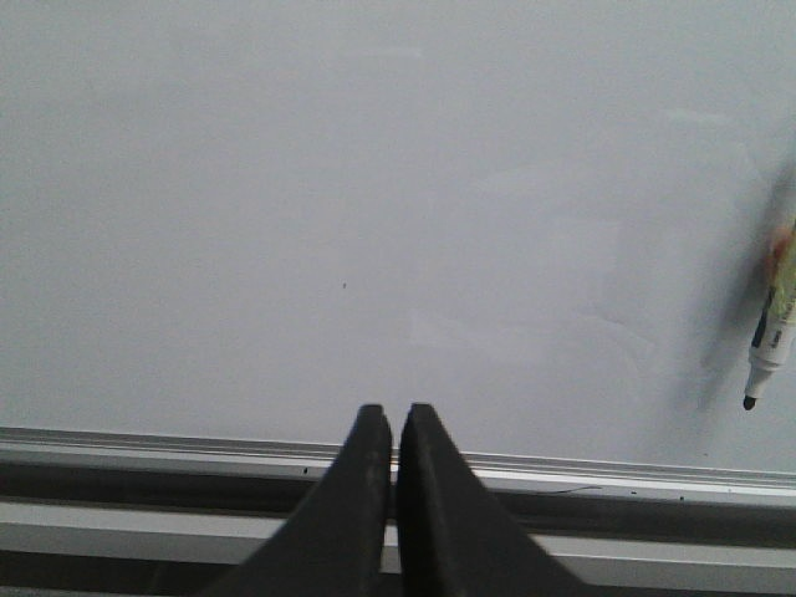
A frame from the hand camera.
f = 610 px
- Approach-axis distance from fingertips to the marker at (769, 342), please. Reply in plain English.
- It's 13.9 cm.
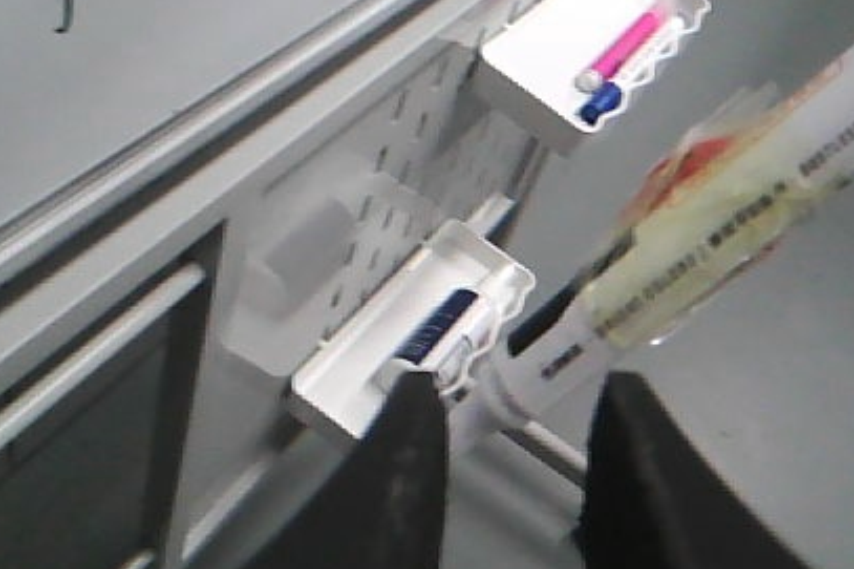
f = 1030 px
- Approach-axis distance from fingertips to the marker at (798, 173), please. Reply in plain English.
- It's 4.4 cm.
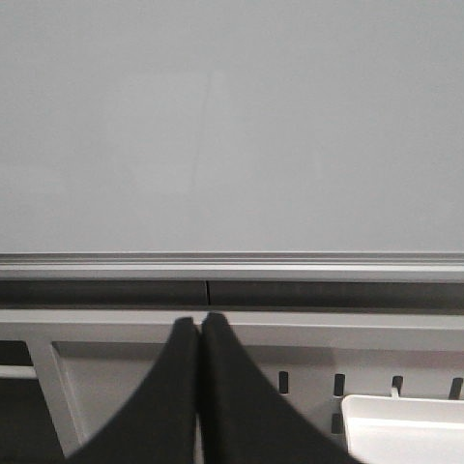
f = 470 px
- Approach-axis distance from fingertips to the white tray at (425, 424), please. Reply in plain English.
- It's 16.9 cm.
